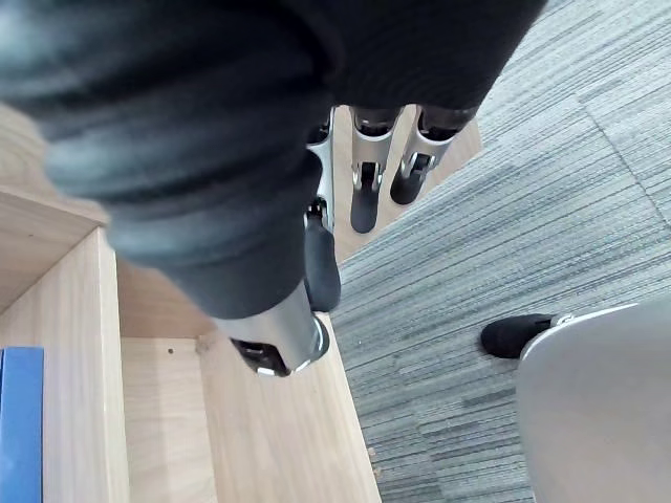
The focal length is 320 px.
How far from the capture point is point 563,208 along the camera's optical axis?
0.545m

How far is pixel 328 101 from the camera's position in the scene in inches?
2.45

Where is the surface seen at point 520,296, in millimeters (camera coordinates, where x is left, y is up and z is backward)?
(-341, -57, -552)

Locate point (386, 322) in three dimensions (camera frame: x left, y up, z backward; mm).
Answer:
(-128, -124, -671)

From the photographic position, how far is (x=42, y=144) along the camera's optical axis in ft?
0.918

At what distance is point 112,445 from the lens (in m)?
0.281

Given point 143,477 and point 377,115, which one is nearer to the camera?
point 377,115

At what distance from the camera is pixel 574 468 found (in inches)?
6.60

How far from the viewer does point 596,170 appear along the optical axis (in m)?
0.531

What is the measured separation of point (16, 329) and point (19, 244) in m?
0.151

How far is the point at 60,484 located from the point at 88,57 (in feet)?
1.384

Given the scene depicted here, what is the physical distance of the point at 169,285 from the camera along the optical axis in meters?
0.545

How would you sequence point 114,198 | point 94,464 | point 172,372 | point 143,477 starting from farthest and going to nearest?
point 172,372, point 143,477, point 94,464, point 114,198

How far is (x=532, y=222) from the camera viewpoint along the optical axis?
566 mm

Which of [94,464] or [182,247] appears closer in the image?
[182,247]

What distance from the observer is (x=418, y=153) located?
13.7 cm

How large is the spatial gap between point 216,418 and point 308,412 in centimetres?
24.9

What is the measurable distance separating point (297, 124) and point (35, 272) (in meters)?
0.525

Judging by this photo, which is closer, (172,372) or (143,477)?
(143,477)

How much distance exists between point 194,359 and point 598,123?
0.969m

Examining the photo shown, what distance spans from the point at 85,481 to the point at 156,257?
342 millimetres

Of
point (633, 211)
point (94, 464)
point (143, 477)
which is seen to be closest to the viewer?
point (94, 464)

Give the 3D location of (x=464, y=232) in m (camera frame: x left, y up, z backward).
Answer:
(-0.275, 0.063, -0.624)
